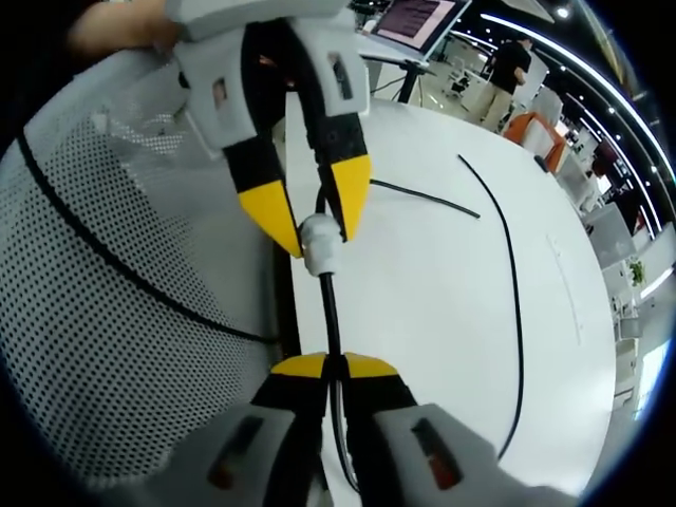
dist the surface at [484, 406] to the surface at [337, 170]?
~0.290 m
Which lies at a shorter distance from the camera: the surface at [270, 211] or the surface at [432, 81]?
the surface at [270, 211]
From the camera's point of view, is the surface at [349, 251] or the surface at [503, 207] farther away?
the surface at [503, 207]
